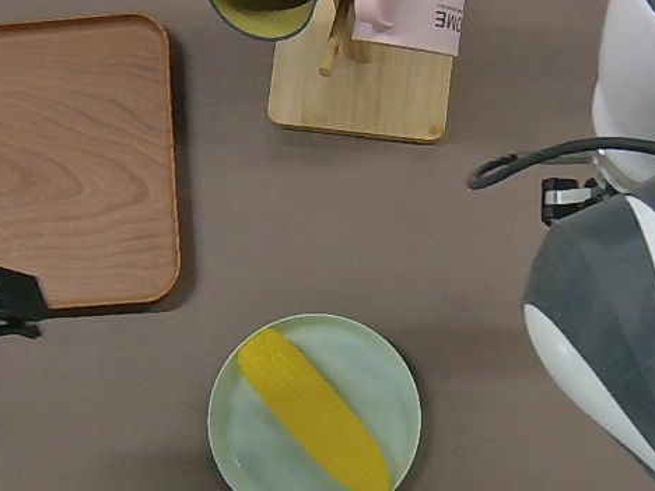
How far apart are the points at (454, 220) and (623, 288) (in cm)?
50.4
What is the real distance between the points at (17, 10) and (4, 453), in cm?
40.3
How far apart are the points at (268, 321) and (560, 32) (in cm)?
37.6
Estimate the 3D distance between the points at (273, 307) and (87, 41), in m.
0.299
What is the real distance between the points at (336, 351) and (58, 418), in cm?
25.2
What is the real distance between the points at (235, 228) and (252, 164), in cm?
6.3
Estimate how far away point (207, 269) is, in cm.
85.5
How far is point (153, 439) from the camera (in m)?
0.845
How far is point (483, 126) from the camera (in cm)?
87.4
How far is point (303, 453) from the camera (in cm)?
83.2
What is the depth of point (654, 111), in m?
0.416
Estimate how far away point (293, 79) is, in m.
0.866
